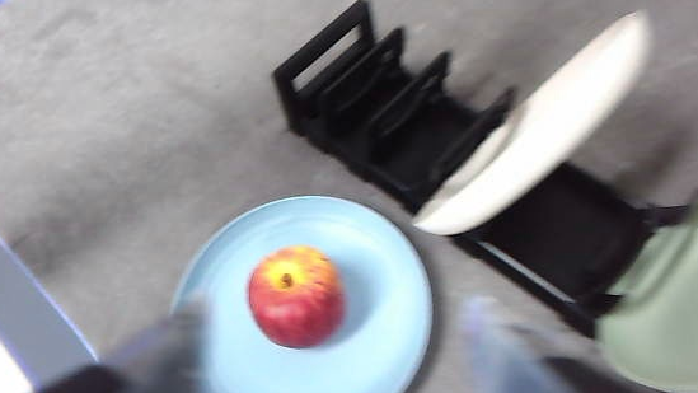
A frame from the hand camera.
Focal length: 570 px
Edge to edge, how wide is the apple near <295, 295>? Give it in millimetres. About 67 mm.
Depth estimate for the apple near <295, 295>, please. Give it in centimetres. About 39.4 cm.
